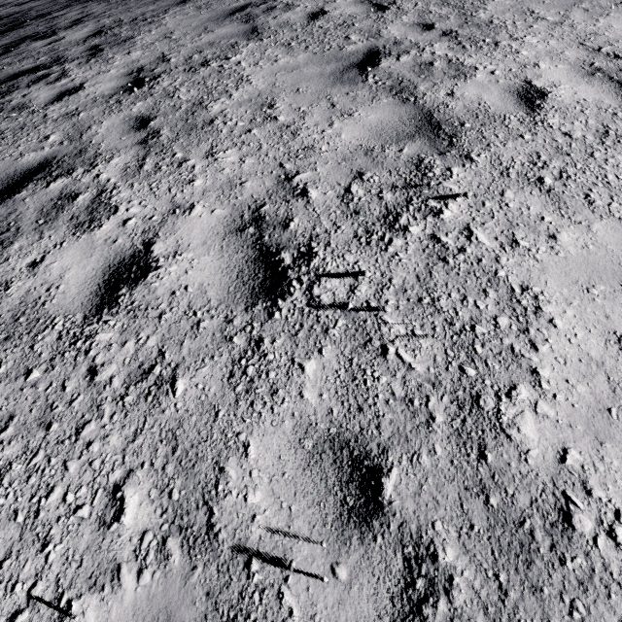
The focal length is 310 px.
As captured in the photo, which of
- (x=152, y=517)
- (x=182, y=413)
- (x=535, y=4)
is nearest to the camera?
(x=152, y=517)

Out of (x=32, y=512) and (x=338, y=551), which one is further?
(x=32, y=512)

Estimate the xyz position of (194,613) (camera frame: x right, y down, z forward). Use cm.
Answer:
(-45, 118, 121)

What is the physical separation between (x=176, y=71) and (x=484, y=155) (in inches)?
169

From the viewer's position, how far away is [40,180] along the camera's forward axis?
2.96 metres

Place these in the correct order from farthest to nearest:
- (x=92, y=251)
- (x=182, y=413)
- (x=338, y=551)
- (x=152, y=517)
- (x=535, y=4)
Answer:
(x=535, y=4) → (x=92, y=251) → (x=182, y=413) → (x=152, y=517) → (x=338, y=551)

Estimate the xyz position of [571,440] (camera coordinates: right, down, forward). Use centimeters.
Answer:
(121, 60, 144)

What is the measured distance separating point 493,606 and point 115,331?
90.0 inches

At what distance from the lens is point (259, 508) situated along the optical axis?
4.54ft

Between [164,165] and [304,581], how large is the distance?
3.28 metres

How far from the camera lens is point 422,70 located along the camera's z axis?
362cm

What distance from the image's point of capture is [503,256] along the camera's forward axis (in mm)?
2049

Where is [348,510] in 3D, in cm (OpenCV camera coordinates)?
(16, 87, 135)

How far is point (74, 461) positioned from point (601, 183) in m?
3.90

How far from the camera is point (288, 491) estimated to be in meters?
1.41

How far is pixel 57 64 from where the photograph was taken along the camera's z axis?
17.4ft

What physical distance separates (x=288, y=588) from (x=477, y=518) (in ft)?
2.71

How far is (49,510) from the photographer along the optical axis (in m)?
1.43

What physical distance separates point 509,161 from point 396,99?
56.6 inches

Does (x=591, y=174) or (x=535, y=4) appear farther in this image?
(x=535, y=4)

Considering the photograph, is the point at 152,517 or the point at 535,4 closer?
the point at 152,517

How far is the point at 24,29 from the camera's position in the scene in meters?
8.46

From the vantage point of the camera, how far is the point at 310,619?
1178 mm
